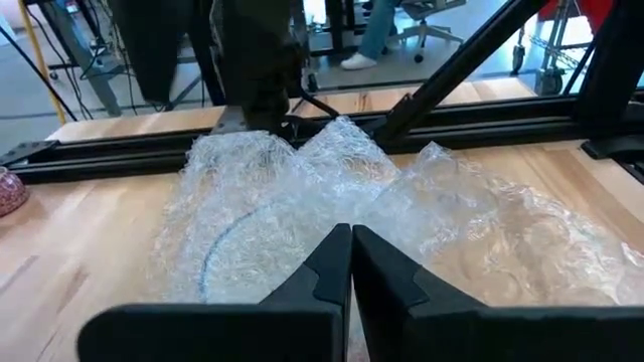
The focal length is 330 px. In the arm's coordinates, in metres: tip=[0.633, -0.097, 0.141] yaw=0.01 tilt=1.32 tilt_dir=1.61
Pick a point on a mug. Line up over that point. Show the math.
Mug: pixel (14, 195)
Spot straight below the gripper: below the picture
Offset right in the picture ≈ -0.383 m
Offset up in the picture ≈ 0.215 m
Picture right, in the arm's axes = (cos(yaw), sin(yaw)) = (cos(0.01), sin(0.01)) = (1.000, 0.010)
Picture up, in the arm's axes = (-sin(yaw), cos(yaw)) = (-0.010, 1.000)
Move = offset right × picture right + offset up × picture up = -0.383 × (1.000, 0.010) + 0.215 × (-0.010, 1.000) = (-0.385, 0.211) m
Target = tip + move = (0.633, -0.097) + (-0.385, 0.211) = (0.248, 0.114) m
Distance to move = √((-0.385)² + 0.211²) = 0.439 m
Already lined up (within 0.02 m)? 0.439 ≥ 0.02, so no
